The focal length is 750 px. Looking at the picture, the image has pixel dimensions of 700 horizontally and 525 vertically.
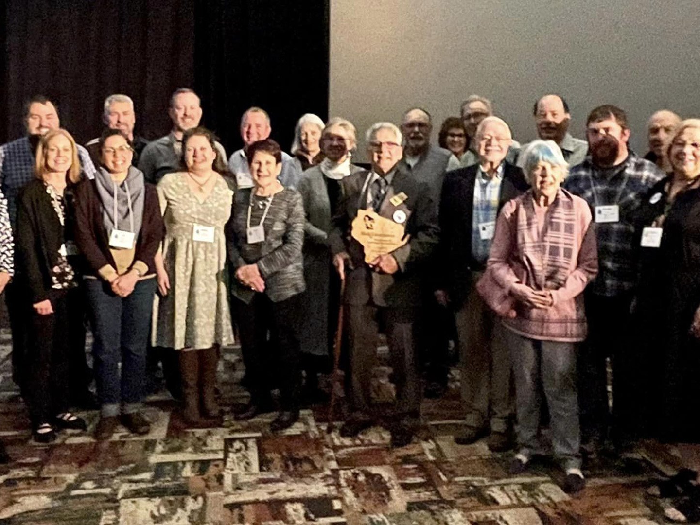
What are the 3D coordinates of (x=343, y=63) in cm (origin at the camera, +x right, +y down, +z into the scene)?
(-5, -148, 556)

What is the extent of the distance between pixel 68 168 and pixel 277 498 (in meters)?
1.70

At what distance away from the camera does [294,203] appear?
3.47 metres

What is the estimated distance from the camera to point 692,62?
17.7 feet

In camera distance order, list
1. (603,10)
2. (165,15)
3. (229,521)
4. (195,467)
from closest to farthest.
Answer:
(229,521), (195,467), (603,10), (165,15)

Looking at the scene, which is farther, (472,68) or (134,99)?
(134,99)

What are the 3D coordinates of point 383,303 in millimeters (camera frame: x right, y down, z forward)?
(150, 181, 3340)

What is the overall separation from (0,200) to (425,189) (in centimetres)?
181

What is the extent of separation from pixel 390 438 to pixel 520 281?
3.33 feet

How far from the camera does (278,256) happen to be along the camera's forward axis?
11.2ft

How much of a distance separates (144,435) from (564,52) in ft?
12.9

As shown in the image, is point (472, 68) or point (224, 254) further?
point (472, 68)

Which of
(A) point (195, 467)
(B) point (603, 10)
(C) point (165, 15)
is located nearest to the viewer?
(A) point (195, 467)

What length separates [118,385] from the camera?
11.5ft

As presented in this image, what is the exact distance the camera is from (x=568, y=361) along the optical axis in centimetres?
293

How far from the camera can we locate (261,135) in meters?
4.23

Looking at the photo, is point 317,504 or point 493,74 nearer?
point 317,504

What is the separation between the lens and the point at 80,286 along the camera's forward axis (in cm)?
343

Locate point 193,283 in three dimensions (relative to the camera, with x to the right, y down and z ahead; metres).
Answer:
(-0.73, 0.10, 3.45)

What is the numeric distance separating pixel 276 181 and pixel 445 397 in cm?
153

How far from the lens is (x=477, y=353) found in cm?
344

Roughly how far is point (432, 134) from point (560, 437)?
3.03 meters

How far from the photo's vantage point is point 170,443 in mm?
3378
